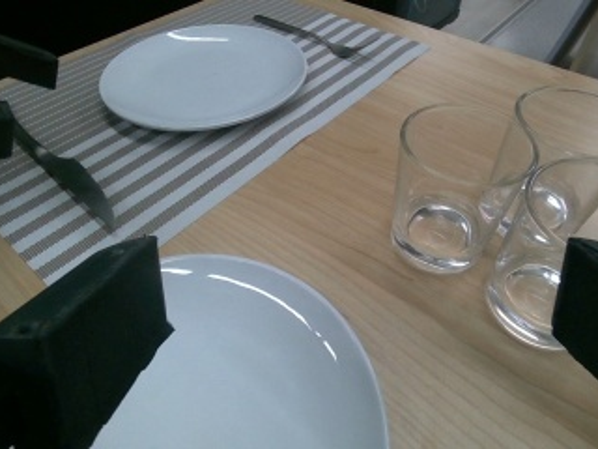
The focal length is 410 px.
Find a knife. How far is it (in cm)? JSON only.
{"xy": [64, 169], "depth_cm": 32.2}
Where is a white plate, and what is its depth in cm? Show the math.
Location: (202, 77)
Endpoints: (99, 92), (305, 62)
Size in the image = √((305 − 99)² + (92 − 62)²) = 208 px
Physical size ≈ 19.7 cm
Distance from the camera = focal length × physical size / size in the image = 410 × 19.7 / 208 = 38.8 cm
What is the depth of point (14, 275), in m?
0.264
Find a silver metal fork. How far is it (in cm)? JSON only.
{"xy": [346, 51], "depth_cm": 46.1}
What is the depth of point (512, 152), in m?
0.237
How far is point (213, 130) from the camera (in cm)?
36.6
